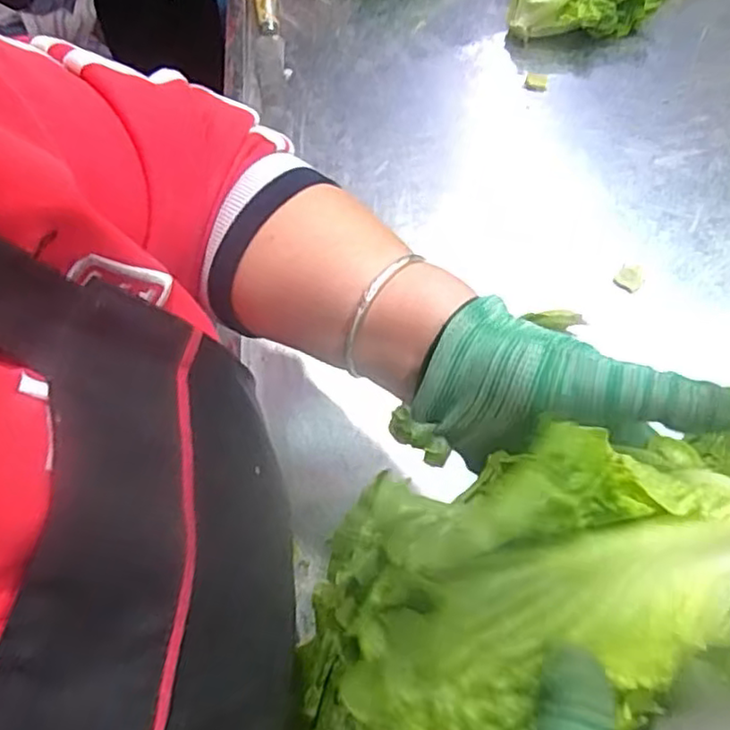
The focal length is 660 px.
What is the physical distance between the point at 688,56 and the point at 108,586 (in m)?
0.68

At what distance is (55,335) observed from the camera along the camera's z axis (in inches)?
8.73

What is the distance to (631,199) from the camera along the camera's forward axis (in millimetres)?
542

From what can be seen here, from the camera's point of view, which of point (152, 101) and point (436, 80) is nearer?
point (152, 101)

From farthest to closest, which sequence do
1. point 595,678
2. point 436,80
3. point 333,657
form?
point 436,80 → point 333,657 → point 595,678

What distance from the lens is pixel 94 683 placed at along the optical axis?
21.1 cm

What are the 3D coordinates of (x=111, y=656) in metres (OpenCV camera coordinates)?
(-0.069, 0.078, 0.215)

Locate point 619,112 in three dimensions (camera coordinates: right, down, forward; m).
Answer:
(0.249, -0.248, 0.581)

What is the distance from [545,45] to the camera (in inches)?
24.59

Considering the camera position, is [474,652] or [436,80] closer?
[474,652]

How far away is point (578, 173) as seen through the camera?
558mm

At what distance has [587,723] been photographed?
21.0cm

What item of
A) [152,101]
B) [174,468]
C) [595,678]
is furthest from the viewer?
[152,101]

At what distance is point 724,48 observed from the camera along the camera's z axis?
1.999ft

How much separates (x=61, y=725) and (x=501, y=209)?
0.47 metres

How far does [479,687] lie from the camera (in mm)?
230

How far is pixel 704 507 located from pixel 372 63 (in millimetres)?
533

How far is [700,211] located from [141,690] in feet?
1.73

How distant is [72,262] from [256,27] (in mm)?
521

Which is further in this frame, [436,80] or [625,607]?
[436,80]

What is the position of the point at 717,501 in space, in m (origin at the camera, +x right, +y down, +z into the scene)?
(0.137, 0.050, 0.251)

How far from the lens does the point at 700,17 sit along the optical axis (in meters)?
0.63

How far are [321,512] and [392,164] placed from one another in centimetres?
31.0
